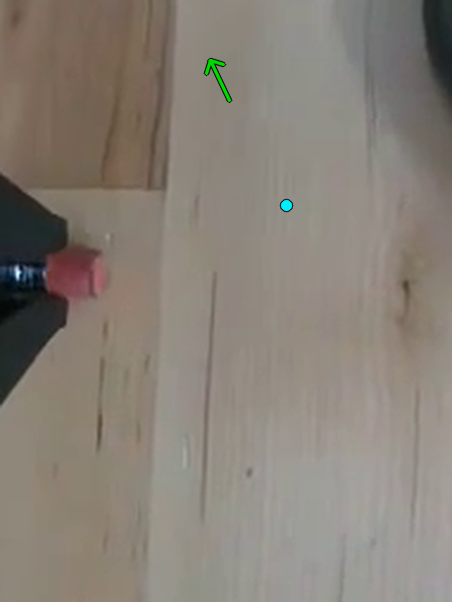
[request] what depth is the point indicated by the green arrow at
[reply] About 10.5 centimeters.
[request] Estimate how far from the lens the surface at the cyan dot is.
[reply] About 10.3 centimeters.
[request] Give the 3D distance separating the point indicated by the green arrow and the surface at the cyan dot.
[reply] About 2.3 centimeters.
